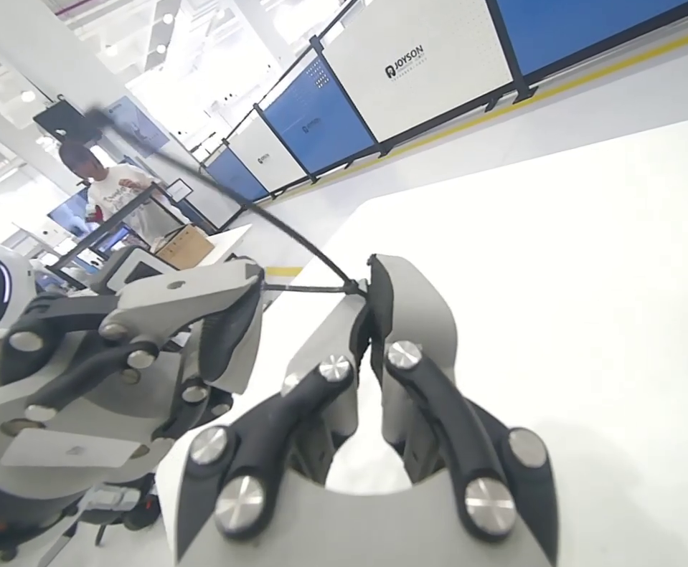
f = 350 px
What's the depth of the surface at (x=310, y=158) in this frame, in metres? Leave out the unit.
3.754
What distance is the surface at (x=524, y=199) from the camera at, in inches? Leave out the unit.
14.0
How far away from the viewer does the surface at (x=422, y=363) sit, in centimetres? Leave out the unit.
8.2
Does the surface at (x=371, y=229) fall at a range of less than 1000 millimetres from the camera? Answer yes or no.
yes
